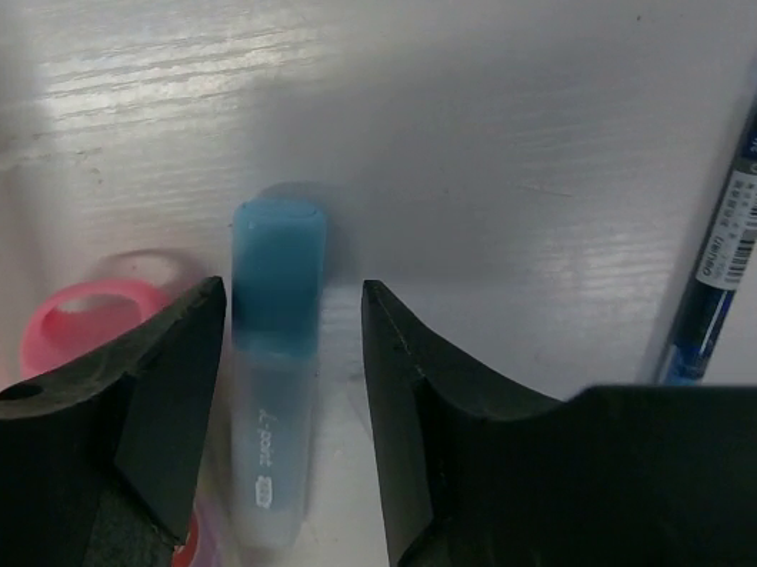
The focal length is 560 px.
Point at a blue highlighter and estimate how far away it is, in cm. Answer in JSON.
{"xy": [279, 233], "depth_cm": 13.9}
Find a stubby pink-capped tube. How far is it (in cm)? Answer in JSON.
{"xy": [60, 336], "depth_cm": 14.6}
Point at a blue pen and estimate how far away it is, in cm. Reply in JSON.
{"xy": [723, 257], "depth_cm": 14.4}
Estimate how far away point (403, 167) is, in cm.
14.7
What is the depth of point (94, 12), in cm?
14.0
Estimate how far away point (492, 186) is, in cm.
14.6
